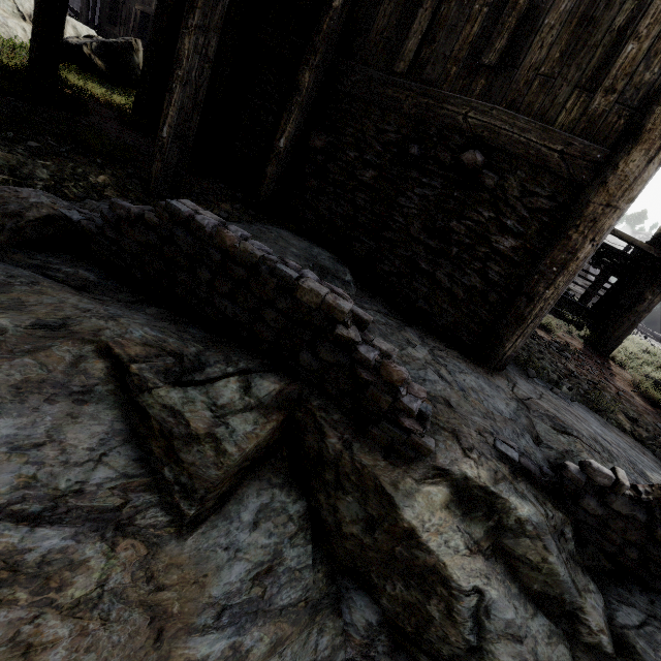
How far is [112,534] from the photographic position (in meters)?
1.90

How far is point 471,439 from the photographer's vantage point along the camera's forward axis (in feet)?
10.2

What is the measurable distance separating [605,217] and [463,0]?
3438 millimetres

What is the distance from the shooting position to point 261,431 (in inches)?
93.0

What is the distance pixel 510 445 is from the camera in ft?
10.7

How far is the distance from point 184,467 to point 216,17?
5191 millimetres

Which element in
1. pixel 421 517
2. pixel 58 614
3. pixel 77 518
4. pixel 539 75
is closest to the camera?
pixel 58 614

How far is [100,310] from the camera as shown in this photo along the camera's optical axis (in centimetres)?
251

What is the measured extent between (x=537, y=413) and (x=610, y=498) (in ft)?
4.49

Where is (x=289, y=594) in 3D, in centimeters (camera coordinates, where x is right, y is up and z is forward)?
(-30, -192, 240)

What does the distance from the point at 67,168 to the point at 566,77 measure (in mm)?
6311

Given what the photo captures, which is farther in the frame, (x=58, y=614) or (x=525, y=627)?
(x=525, y=627)

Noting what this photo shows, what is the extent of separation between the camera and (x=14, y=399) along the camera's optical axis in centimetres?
183

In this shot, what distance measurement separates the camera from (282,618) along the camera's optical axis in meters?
2.29

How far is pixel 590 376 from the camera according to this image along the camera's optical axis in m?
6.16

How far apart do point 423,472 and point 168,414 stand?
1.97 meters

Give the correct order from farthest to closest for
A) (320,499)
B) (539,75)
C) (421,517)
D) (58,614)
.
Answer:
(539,75)
(320,499)
(421,517)
(58,614)

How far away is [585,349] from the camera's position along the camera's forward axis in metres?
7.90

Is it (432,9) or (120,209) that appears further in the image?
(432,9)

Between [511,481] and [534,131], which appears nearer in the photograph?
[511,481]

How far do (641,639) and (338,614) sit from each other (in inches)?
93.0

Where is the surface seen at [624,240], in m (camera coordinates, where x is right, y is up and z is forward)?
(7.07, 2.17, 7.95)

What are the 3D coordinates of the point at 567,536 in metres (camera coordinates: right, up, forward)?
(2.08, -1.81, 2.90)
